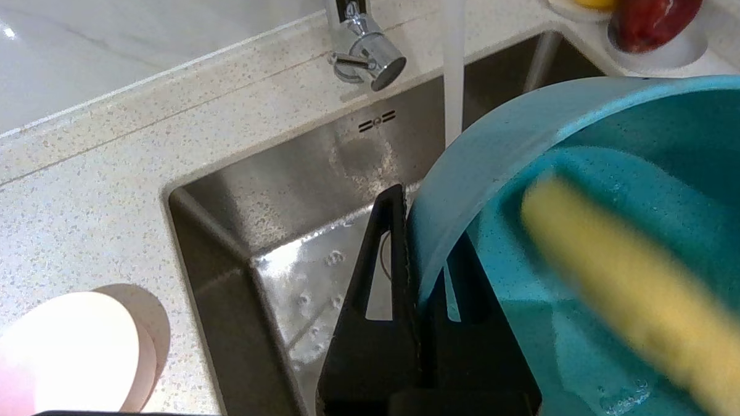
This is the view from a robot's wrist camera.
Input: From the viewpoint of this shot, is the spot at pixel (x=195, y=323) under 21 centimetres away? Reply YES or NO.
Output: NO.
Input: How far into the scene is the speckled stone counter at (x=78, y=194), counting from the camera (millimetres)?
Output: About 445 millimetres.
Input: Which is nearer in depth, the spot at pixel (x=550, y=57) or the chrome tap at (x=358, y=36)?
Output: The chrome tap at (x=358, y=36) is nearer.
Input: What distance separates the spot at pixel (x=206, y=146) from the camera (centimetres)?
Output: 46.5 centimetres, roughly.
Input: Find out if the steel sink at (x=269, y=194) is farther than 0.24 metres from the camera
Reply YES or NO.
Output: YES.
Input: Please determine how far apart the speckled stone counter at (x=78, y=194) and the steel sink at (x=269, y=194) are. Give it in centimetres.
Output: 20.9 centimetres or so.
